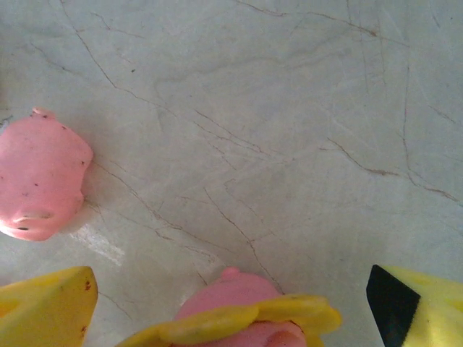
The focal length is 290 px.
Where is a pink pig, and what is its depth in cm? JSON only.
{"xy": [45, 159], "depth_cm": 9.7}
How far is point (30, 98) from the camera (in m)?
0.122
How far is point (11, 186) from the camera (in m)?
0.094
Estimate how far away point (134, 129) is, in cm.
11.7
